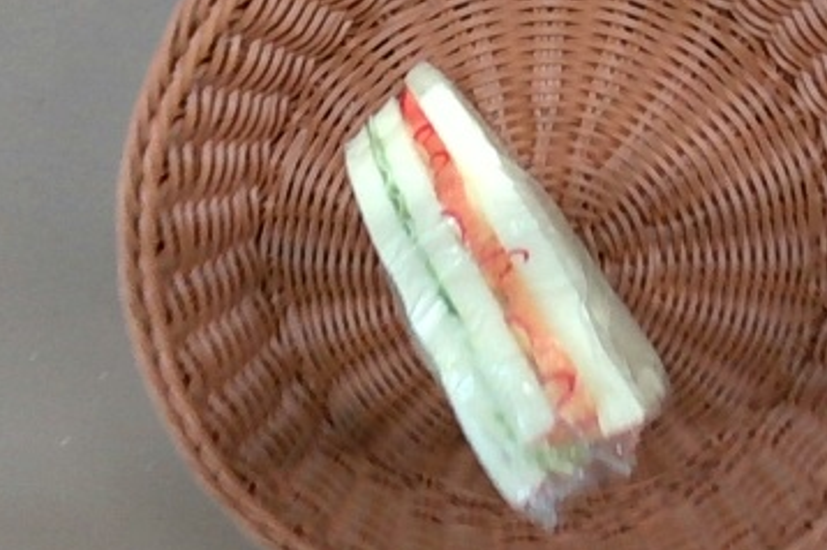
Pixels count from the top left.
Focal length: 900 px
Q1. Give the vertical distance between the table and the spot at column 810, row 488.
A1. Approximately 4.6 centimetres

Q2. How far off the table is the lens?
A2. Approximately 35.2 centimetres

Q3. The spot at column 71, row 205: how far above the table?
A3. Approximately 0.0 centimetres

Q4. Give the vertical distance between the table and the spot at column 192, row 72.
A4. Approximately 5.6 centimetres

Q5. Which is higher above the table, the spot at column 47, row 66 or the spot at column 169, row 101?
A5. The spot at column 169, row 101

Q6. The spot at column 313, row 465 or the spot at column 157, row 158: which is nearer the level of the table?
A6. The spot at column 313, row 465

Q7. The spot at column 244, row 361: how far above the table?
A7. Approximately 2.8 centimetres

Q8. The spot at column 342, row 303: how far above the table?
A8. Approximately 1.5 centimetres

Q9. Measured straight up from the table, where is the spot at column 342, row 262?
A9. Approximately 1.8 centimetres

